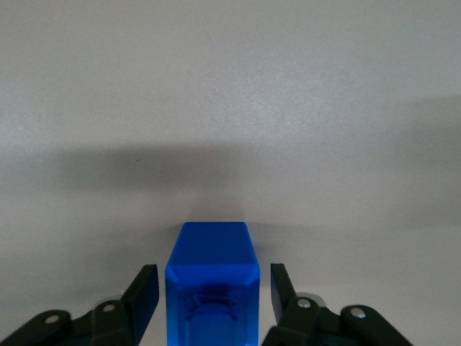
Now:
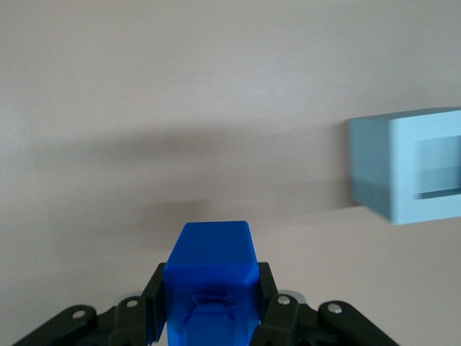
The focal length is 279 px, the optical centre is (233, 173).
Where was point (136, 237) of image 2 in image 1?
hidden
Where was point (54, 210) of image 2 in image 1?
[79, 189]
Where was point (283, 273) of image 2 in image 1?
[414, 315]
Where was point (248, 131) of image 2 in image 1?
[394, 92]
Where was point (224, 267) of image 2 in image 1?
moved
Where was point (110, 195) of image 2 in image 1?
[171, 173]
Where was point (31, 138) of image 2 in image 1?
[59, 70]
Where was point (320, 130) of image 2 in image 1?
out of view
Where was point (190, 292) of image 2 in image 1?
moved
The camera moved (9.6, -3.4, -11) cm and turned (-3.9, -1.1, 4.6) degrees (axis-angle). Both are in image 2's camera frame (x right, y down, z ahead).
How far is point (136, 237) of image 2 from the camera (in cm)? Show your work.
Match in image 1: hidden, so can't triangulate
Depth by eye ≈ 31.5 cm
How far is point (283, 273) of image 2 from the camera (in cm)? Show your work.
Match in image 1: (414, 315)
Lens distortion: small
With the camera's turn undone = (414, 315) rotated by (3.9, 1.1, -4.6) degrees = (426, 279)
Shift in x = 426 - 283 = 143 px
Pixels from centre = 426 - 233 = 193 px
Depth = (focal length * move right - pixels from centre * move ahead) / shift = (279 * 9.6 - 193 * (-11)) / 143 = (2678.4 - (-2123)) / 143 = 4801.4 / 143 = 33.6 cm
